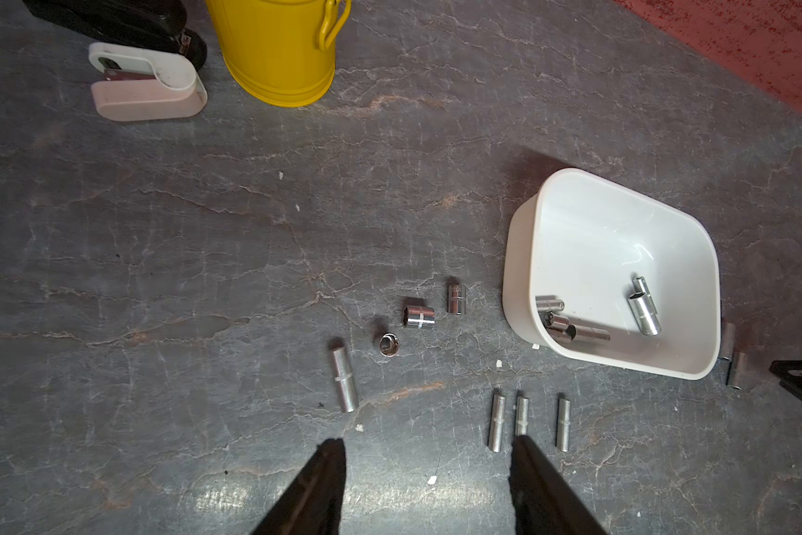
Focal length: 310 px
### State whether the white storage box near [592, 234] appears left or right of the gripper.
My answer: right.

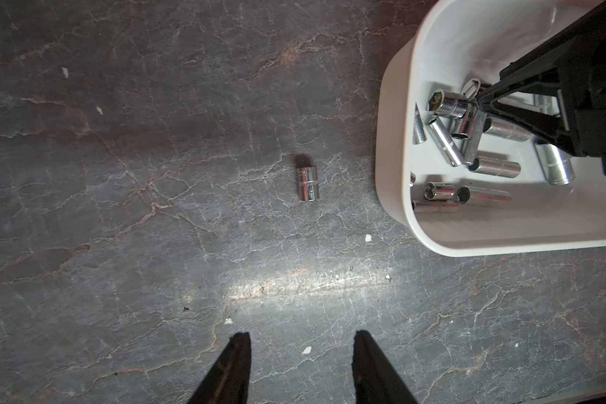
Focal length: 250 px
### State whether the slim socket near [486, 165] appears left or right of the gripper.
My answer: right.

